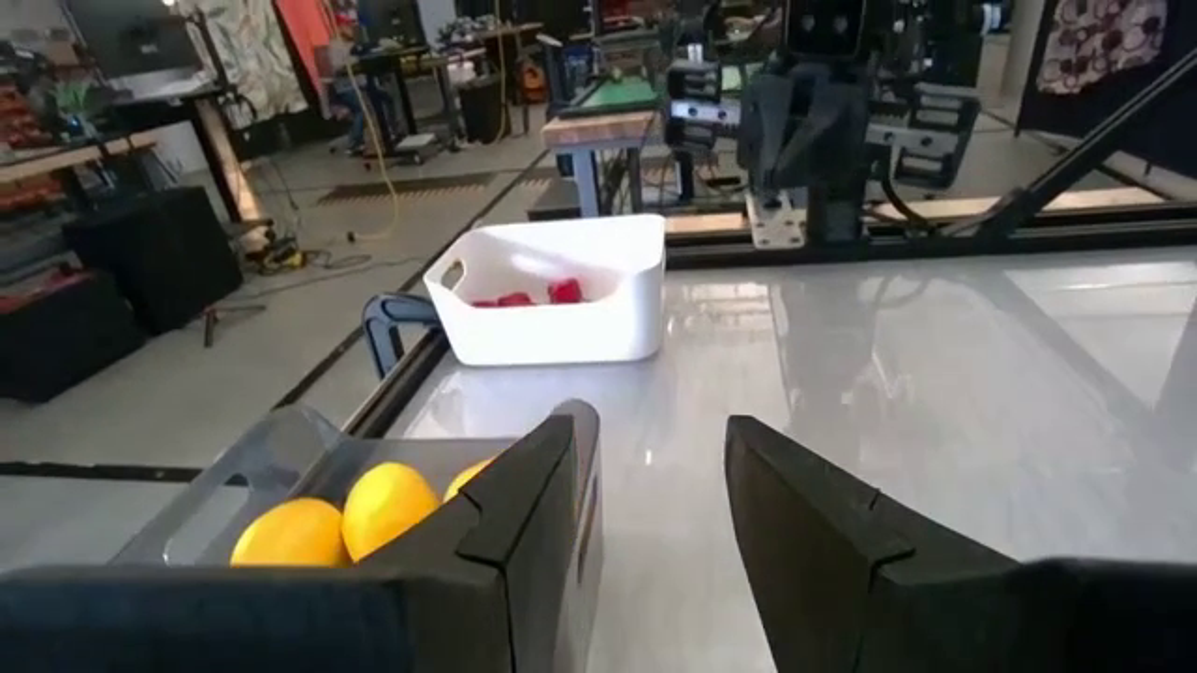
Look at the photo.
Q: Give three numbers, x, y, z, in meters: the position of the yellow lemon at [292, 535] relative to the camera, with axes x right, y down, z forward.
A: (-0.151, 0.095, 0.294)
